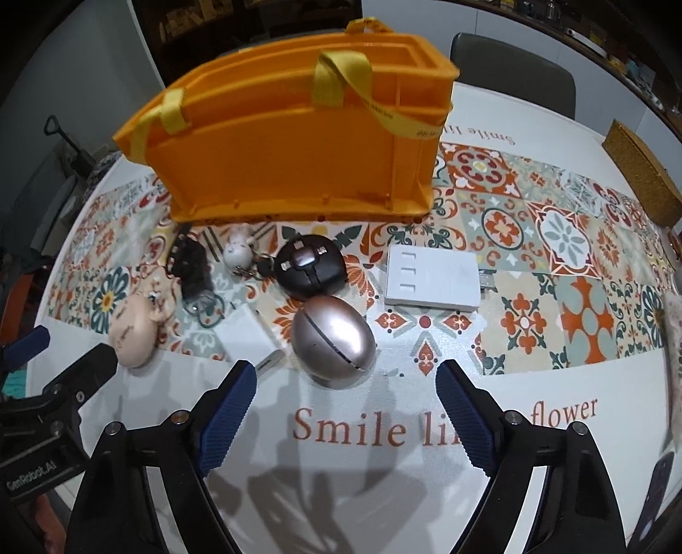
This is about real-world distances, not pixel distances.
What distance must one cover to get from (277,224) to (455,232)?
172mm

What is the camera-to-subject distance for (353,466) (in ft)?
0.509

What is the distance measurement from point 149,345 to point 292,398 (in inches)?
5.44

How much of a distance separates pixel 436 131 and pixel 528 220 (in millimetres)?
161

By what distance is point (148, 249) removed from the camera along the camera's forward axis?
0.258 m

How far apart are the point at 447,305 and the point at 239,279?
178 millimetres

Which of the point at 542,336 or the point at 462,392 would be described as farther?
the point at 542,336

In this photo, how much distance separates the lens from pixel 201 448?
0.061 meters

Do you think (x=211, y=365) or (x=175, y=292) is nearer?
(x=211, y=365)

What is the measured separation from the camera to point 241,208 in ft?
0.796

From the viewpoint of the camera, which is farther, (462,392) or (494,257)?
(494,257)

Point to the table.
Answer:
[533,490]

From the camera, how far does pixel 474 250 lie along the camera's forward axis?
0.219 metres

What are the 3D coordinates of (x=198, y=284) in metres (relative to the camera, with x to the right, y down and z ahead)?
(-0.126, -0.008, 0.203)

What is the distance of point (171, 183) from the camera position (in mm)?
206

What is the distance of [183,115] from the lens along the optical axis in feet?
0.427

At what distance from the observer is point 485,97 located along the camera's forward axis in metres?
0.374

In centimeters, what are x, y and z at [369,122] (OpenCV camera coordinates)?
(1.6, -11.5, 14.9)
